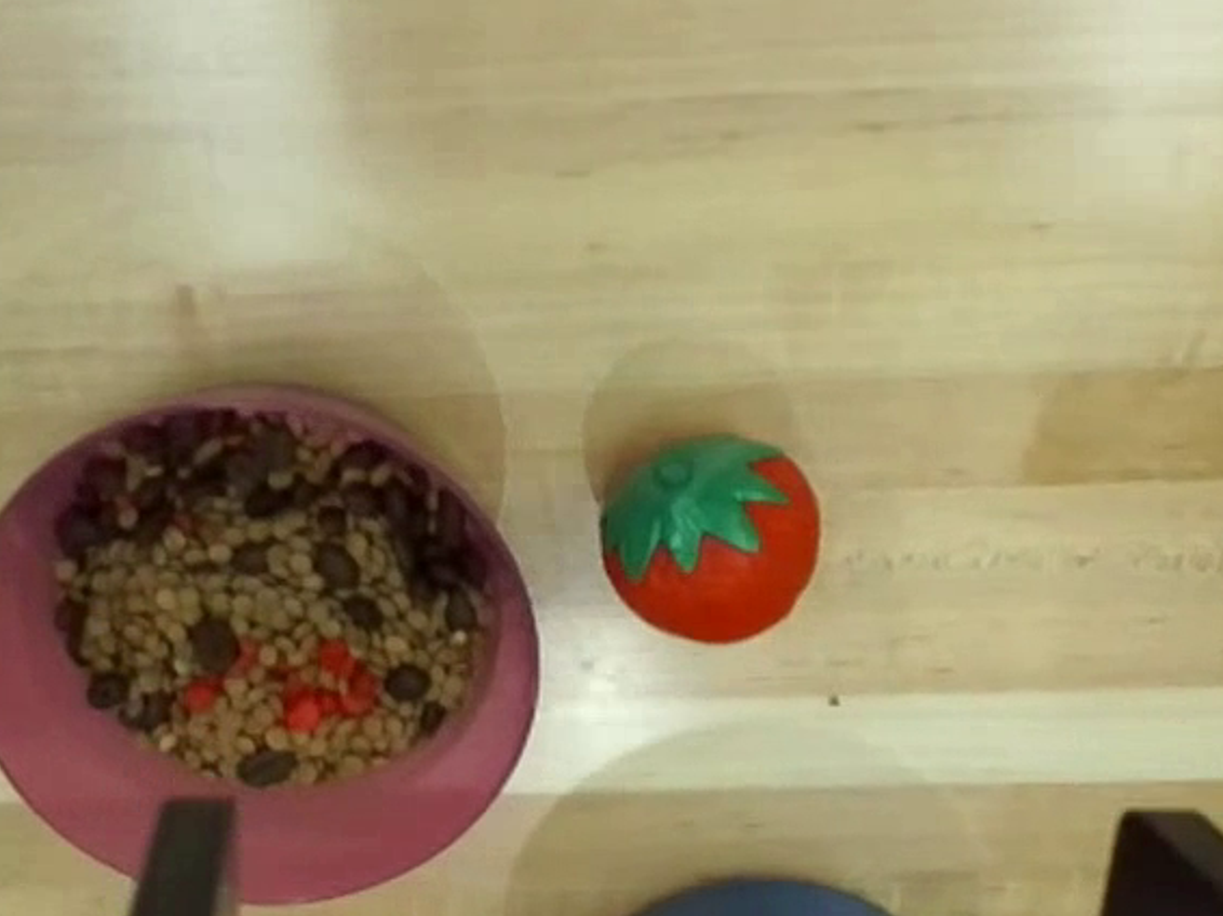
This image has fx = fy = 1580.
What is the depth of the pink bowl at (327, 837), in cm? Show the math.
Physical size ≈ 11.5 cm
Opposite edges: (65, 837), (438, 464)
Size in pixels = √((438 - 65)² + (837 - 464)²) = 528 px
Depth = focal length · physical size / size in pixels = 1580 · 11.5 / 528 = 34.4 cm
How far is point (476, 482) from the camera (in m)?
0.355
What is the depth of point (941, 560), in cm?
36.1
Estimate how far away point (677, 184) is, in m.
0.323
